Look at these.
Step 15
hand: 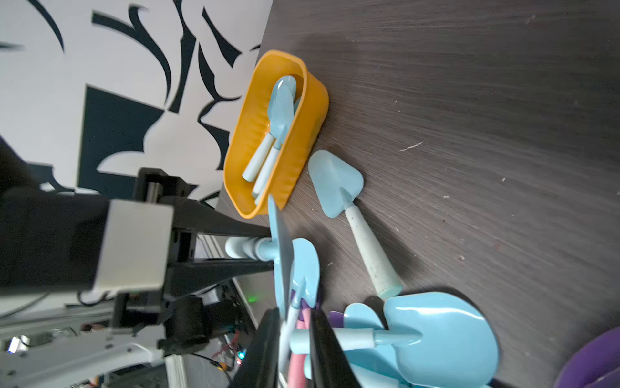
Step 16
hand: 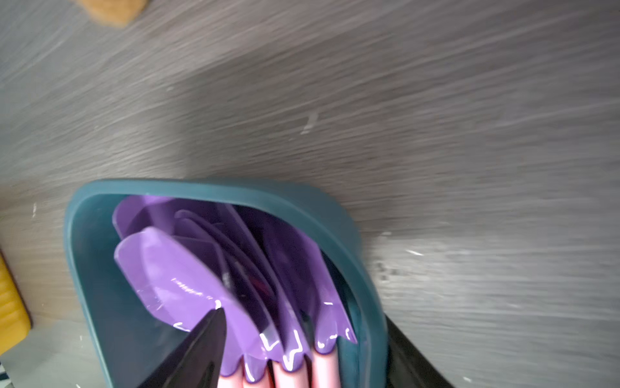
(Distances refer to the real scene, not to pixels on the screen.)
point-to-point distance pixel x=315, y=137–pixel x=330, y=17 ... 2 inches
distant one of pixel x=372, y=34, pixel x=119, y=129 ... pixel x=119, y=129
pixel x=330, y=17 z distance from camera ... 4 inches
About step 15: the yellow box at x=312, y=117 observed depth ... 12 inches
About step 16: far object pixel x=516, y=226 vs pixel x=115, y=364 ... pixel x=115, y=364
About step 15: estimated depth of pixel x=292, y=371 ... 12 inches
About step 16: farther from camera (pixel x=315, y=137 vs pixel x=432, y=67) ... pixel x=315, y=137
